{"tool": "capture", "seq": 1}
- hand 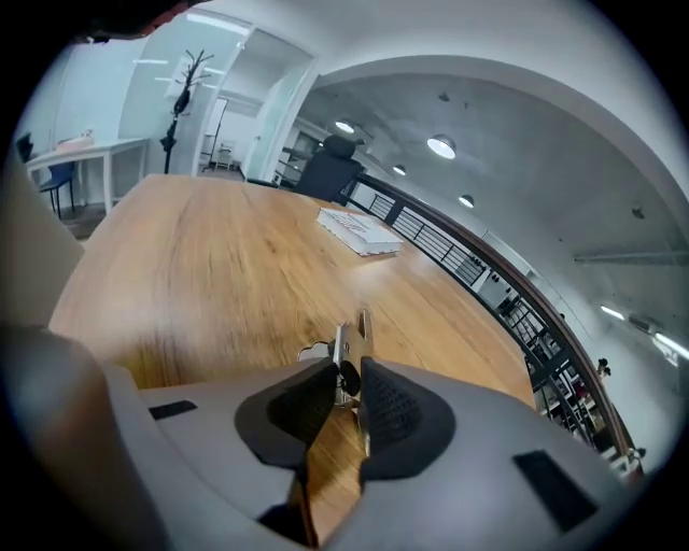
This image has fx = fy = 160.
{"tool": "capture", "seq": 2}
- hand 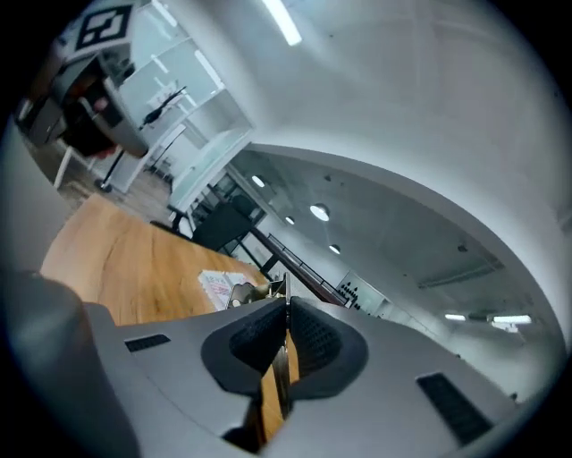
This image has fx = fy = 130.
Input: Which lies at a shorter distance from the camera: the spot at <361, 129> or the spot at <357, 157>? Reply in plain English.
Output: Looking at the spot at <361, 129> and the spot at <357, 157>, the camera sits closer to the spot at <357, 157>.
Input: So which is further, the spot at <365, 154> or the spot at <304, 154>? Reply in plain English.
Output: Ranking the spot at <365, 154> and the spot at <304, 154> by depth, the farther comes out as the spot at <304, 154>.
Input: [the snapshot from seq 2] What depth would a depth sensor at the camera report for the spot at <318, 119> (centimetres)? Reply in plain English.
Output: The depth of the spot at <318, 119> is 205.0 centimetres.
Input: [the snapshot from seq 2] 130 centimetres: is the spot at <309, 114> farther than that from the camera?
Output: Yes
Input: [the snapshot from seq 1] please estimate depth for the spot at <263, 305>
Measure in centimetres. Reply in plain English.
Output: The spot at <263, 305> sits 15.4 centimetres from the camera.
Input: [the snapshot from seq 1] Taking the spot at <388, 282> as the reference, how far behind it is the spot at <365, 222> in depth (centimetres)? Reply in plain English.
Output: Relative to the spot at <388, 282>, the spot at <365, 222> is further back by 18.2 centimetres.
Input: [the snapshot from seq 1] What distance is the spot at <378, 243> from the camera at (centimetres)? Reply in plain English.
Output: By my estimate, the spot at <378, 243> is 39.2 centimetres from the camera.
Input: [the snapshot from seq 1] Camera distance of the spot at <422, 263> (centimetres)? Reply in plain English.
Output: The z-distance from the camera to the spot at <422, 263> is 60.3 centimetres.
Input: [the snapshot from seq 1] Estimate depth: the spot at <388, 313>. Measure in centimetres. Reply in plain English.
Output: The distance between the lens and the spot at <388, 313> is 23.7 centimetres.
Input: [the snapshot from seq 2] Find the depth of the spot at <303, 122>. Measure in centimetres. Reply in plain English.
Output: The spot at <303, 122> lies at roughly 217.8 centimetres from the camera.
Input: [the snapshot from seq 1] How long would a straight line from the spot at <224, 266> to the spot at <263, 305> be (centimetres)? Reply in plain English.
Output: Measured point to point, the spot at <224, 266> and the spot at <263, 305> are 7.4 centimetres apart.
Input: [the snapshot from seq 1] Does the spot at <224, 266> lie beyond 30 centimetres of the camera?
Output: No
